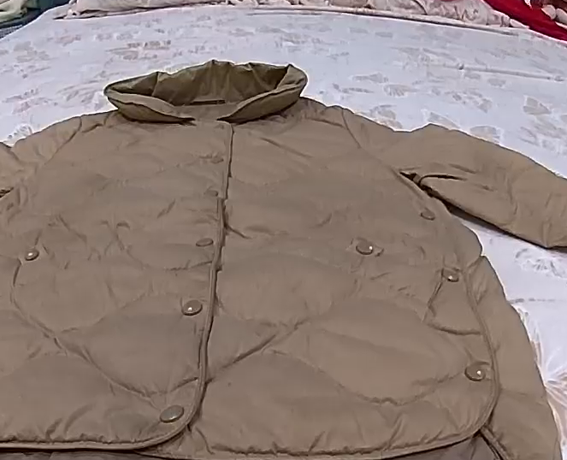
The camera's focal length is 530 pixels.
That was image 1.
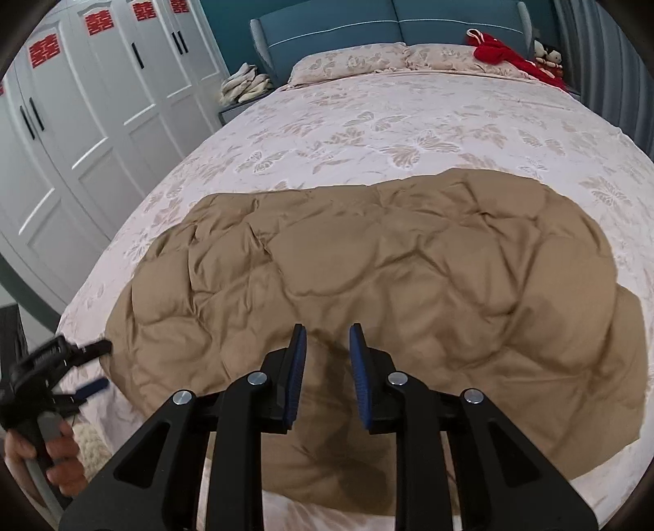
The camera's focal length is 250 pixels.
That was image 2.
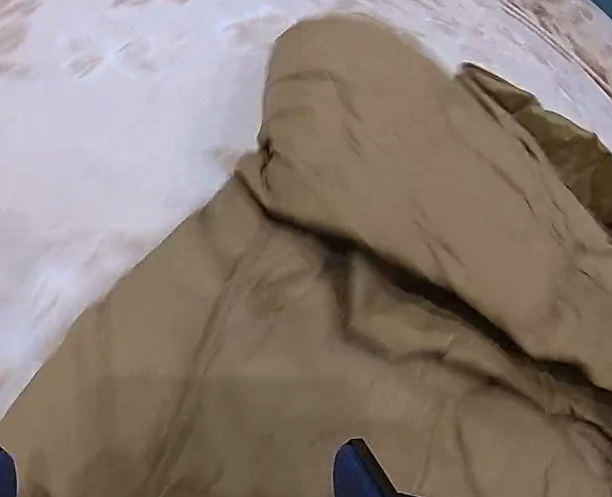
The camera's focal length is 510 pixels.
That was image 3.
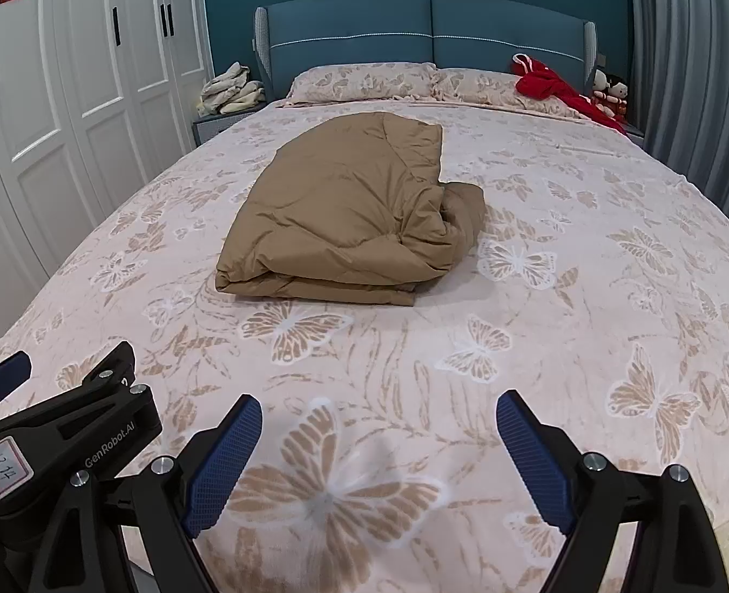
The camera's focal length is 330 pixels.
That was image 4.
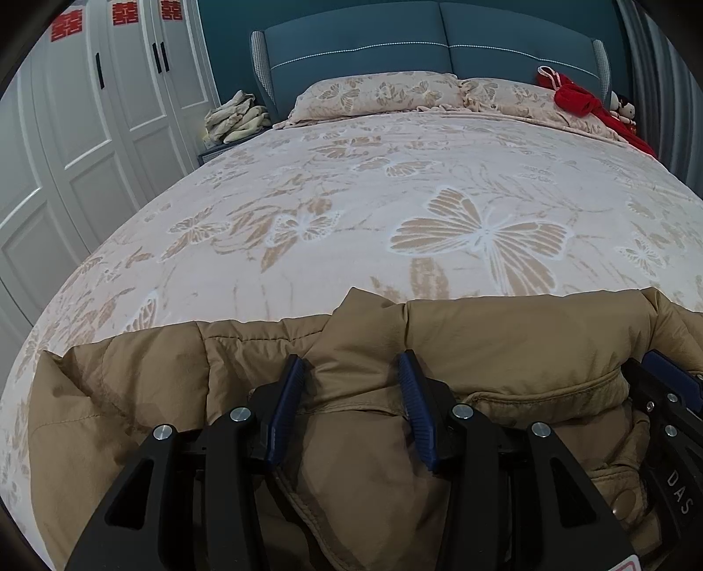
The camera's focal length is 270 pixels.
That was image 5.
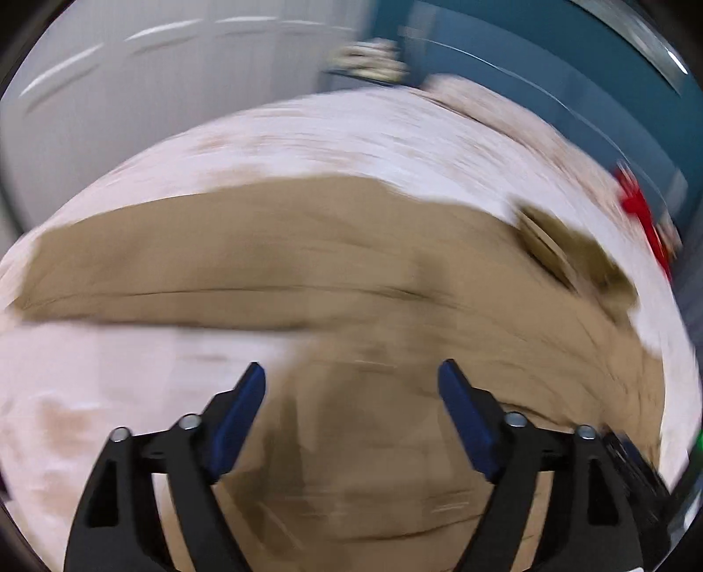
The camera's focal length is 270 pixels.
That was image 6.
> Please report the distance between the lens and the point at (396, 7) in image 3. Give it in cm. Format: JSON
{"result_cm": 59.8}
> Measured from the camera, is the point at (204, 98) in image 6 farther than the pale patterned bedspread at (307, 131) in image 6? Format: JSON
{"result": true}
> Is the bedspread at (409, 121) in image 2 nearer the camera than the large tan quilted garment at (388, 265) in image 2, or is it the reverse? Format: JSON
{"result": "large tan quilted garment"}
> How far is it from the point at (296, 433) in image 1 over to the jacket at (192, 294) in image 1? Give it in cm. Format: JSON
{"result_cm": 12.7}
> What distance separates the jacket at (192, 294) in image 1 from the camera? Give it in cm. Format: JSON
{"result_cm": 34.2}
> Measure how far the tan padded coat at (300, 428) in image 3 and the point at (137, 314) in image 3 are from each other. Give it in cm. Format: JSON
{"result_cm": 6.8}
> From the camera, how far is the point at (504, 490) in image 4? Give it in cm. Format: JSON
{"result_cm": 19.0}
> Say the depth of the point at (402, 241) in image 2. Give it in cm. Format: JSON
{"result_cm": 15.5}
